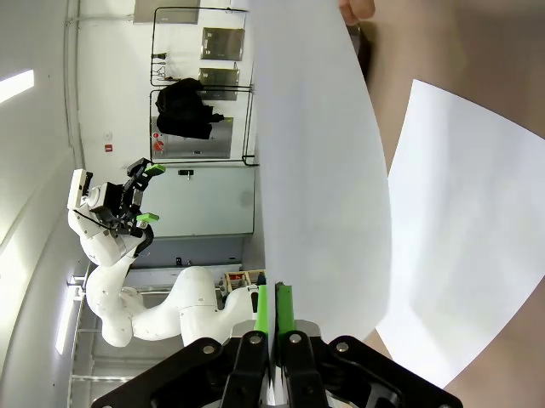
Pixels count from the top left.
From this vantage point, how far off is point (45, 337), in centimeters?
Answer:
232.9cm
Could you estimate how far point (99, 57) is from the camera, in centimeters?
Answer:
302.0cm
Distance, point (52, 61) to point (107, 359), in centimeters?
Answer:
335.4cm
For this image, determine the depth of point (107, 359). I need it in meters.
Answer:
2.677m
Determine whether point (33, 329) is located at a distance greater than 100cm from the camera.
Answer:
Yes
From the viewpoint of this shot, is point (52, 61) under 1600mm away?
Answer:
No
